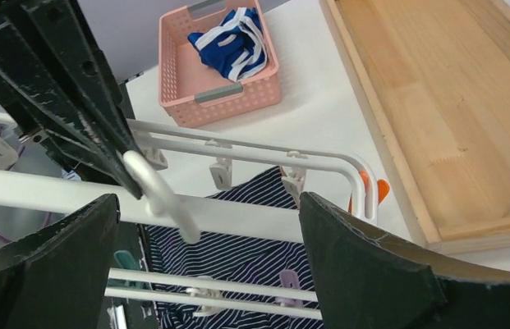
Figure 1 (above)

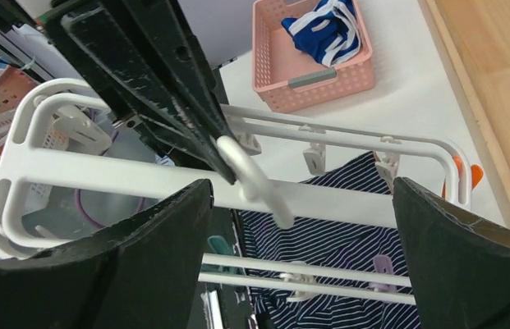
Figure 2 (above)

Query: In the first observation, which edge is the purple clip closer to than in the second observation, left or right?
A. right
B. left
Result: B
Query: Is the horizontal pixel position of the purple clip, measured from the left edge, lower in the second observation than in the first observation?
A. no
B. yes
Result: A
